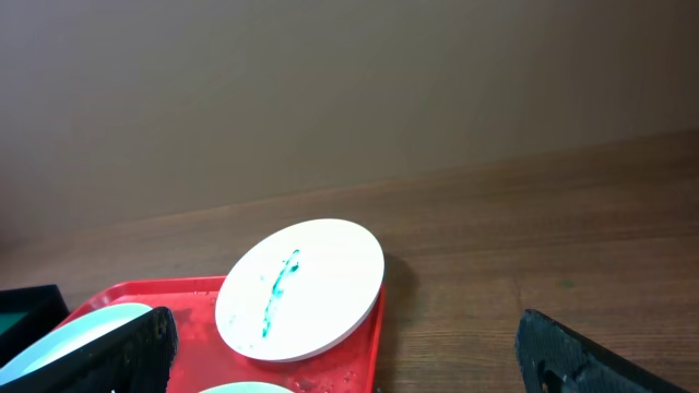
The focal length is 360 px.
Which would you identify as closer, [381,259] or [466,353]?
[466,353]

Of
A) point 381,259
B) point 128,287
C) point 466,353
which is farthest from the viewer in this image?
point 128,287

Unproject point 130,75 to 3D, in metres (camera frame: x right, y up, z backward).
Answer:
(-0.375, 0.207, -0.611)

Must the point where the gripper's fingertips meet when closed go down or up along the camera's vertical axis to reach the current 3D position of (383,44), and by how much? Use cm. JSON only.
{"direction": "up", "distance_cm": 26.4}

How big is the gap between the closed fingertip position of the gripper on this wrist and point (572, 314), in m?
0.281

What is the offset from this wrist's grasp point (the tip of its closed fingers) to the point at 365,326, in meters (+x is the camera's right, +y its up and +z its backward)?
(0.018, -0.088, -0.234)

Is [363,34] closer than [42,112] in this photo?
Yes

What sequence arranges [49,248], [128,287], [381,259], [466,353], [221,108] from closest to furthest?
[466,353] < [381,259] < [128,287] < [221,108] < [49,248]

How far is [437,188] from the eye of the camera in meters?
0.557

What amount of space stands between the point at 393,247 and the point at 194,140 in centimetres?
43.2

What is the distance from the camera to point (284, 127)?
2.027 feet

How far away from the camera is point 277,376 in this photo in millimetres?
304

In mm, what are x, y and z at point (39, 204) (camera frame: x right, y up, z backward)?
(-679, -21, -778)

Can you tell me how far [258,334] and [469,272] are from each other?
22.2 centimetres

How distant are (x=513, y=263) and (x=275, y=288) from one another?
10.07 inches

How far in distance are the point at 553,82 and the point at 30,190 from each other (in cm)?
104.0

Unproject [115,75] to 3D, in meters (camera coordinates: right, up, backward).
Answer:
(-0.404, 0.209, -0.614)

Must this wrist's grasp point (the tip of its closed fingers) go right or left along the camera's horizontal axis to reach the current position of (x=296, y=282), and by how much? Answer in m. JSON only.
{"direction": "left", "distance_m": 0.056}

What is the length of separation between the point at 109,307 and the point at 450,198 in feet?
1.535

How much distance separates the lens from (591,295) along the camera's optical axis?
306 mm

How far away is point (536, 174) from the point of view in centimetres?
52.3

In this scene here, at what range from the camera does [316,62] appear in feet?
1.841

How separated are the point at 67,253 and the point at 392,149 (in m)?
0.658

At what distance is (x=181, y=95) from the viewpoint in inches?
24.19

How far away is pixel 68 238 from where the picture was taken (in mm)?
759

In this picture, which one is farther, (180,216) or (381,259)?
(180,216)

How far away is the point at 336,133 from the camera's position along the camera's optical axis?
0.611m
